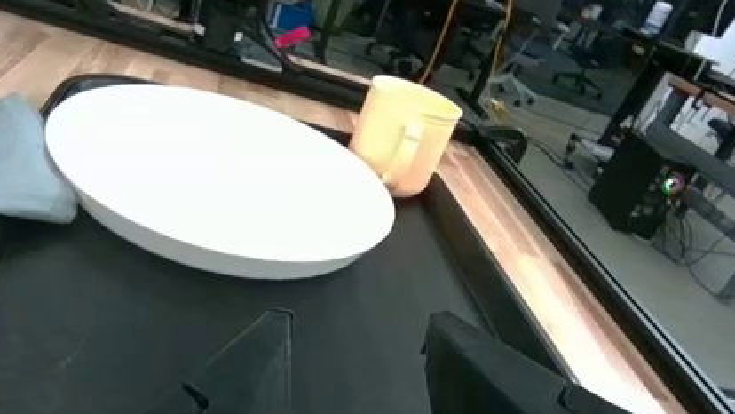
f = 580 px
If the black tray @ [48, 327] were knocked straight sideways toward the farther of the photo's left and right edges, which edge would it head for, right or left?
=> right
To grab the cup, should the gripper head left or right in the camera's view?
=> right
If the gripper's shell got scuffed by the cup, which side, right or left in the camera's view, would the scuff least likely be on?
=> left
